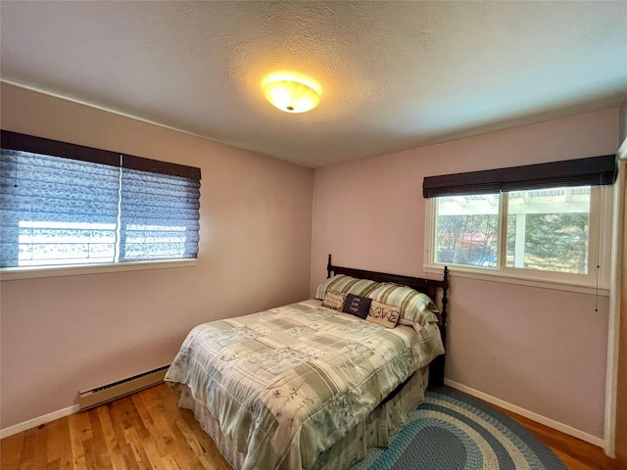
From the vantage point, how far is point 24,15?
1.19 metres

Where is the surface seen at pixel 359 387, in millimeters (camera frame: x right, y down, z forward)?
(281, 941, 1618)

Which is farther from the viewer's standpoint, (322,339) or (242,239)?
(242,239)

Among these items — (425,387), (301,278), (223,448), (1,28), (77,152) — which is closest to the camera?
(1,28)

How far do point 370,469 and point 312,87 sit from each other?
244 centimetres

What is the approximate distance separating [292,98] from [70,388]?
2.77 meters

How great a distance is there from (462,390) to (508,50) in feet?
8.94

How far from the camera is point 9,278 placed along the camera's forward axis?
1824mm

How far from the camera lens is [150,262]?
8.00ft

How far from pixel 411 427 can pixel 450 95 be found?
7.95 feet

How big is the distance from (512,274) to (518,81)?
151cm

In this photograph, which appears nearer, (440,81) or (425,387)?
(440,81)

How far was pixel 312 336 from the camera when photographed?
6.97 feet

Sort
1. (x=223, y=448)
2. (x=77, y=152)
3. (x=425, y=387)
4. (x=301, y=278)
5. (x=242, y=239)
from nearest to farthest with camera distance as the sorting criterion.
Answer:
(x=223, y=448)
(x=77, y=152)
(x=425, y=387)
(x=242, y=239)
(x=301, y=278)

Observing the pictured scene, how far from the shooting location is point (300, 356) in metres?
1.75

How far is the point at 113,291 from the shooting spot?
2.25m

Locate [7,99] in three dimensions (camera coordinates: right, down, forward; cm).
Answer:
(-211, -94, 181)

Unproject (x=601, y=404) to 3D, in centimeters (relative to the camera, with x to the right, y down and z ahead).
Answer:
(207, 122, 189)

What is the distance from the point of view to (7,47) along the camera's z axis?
4.67ft

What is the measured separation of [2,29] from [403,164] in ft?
10.0

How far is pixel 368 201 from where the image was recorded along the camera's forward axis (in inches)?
129

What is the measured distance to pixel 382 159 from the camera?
10.3 ft

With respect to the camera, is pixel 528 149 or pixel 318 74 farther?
pixel 528 149
